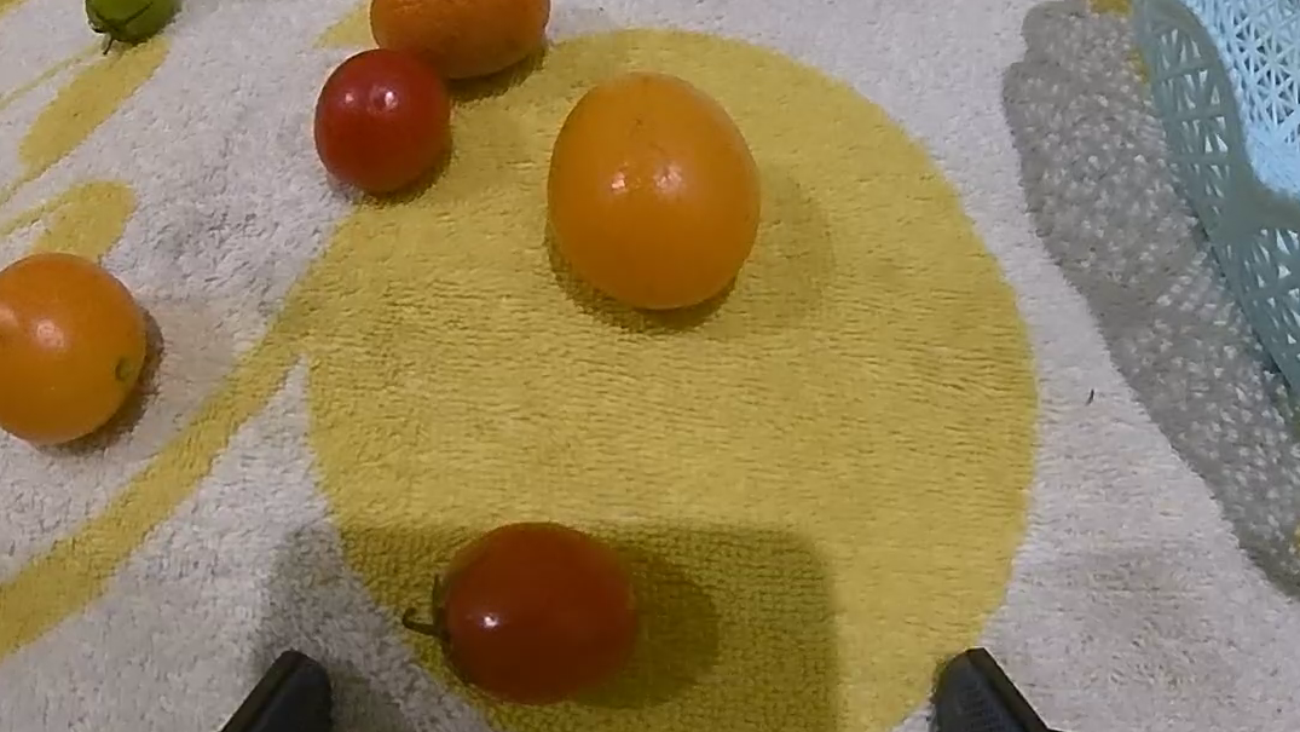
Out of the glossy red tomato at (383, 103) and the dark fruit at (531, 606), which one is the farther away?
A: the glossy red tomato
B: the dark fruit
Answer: A
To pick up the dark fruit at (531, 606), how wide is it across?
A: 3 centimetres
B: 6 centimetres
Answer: A
